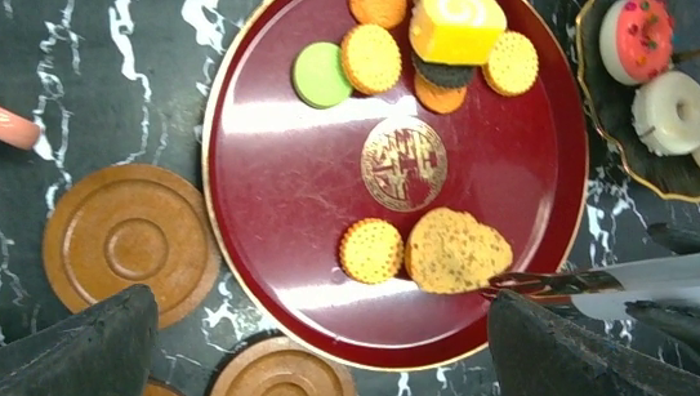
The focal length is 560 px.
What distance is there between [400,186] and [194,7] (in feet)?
0.62

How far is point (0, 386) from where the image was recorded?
7.7 cm

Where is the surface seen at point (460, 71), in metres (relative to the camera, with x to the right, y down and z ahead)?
(0.080, -0.091, 0.412)

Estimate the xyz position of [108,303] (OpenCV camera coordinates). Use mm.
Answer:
(-55, 24, 123)

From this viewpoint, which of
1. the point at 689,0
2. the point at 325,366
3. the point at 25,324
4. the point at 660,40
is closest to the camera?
the point at 25,324

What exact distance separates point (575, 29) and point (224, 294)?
0.33 m

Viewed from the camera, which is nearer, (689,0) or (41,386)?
(41,386)

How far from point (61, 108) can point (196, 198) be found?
99 mm

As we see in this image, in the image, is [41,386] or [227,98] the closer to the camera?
[41,386]

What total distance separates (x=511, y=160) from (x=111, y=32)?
308mm

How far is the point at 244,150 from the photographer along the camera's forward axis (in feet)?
1.25

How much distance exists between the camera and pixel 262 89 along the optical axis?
383 millimetres

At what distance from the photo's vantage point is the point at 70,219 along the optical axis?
337 mm

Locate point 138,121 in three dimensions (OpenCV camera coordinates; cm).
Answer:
(-13.8, -4.9, 36.0)

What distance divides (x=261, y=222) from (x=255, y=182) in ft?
0.09

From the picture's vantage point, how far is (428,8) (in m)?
0.38

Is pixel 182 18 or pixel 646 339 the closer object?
pixel 182 18

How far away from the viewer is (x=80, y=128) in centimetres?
34.8

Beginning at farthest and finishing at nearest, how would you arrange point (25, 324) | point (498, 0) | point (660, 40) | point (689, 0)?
point (689, 0)
point (660, 40)
point (498, 0)
point (25, 324)

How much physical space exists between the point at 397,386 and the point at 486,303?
0.10 m

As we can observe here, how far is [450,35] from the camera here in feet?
1.25

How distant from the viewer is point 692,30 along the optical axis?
0.51 meters

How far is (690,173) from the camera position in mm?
491
